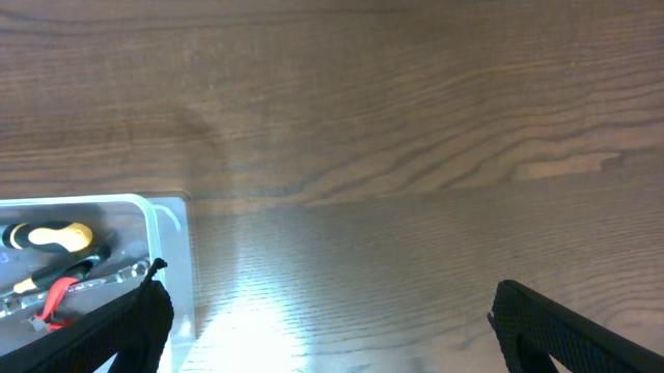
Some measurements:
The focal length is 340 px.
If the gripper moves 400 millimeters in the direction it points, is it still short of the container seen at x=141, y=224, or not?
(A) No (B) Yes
(A)

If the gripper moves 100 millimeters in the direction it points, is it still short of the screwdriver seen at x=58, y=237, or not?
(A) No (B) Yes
(B)

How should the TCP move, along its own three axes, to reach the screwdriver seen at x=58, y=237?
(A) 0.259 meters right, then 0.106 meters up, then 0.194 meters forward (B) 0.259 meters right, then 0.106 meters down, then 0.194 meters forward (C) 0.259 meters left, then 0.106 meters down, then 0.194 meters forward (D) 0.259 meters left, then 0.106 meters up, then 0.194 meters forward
(C)

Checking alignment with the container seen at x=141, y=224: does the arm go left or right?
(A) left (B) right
(A)

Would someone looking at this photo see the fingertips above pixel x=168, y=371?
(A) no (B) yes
(B)

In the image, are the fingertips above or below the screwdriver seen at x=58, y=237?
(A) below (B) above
(A)

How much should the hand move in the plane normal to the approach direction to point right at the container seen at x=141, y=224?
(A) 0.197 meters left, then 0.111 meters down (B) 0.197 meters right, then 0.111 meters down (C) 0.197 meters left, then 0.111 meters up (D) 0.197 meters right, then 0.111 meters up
(A)

